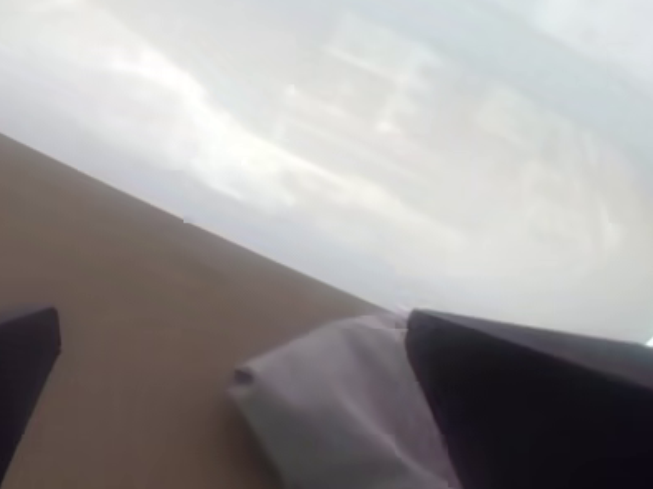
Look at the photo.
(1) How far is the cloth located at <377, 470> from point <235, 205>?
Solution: Approx. 0.444 m.
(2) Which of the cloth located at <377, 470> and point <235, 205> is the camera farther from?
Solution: Point <235, 205>.
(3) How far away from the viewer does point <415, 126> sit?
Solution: Approx. 0.615 m.
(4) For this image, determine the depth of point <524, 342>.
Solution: Approx. 0.075 m.
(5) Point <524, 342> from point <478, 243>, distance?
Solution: Approx. 0.643 m.
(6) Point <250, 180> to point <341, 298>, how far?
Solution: Approx. 0.279 m.
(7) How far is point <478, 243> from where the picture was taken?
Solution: Approx. 0.697 m.
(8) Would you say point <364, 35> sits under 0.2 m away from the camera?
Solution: No.
